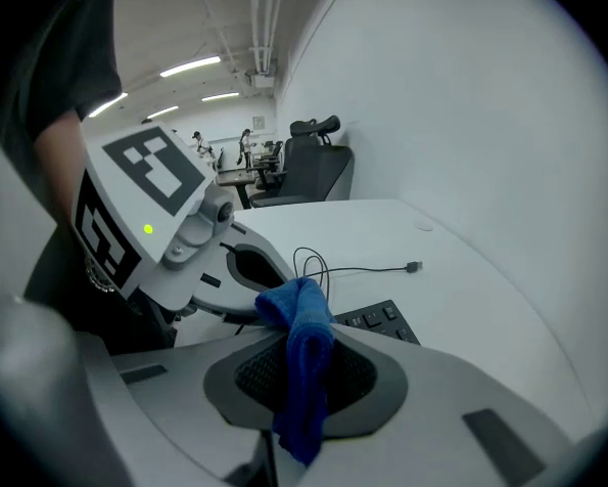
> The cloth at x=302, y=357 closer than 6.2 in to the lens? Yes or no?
Yes
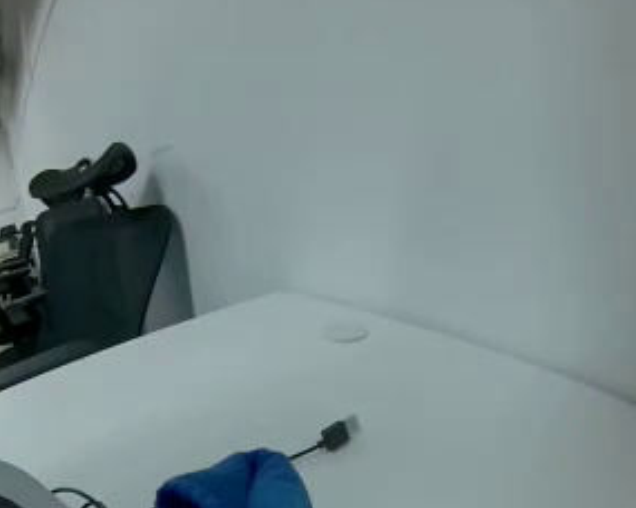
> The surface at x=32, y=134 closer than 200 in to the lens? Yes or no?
Yes
